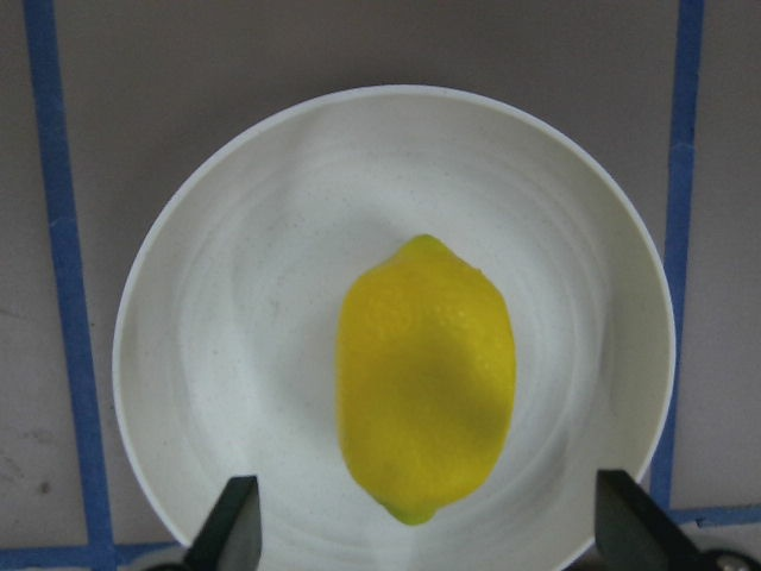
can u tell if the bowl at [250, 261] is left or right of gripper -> Left.
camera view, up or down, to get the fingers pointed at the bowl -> Up.
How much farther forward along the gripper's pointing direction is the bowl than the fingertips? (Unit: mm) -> 49 mm.
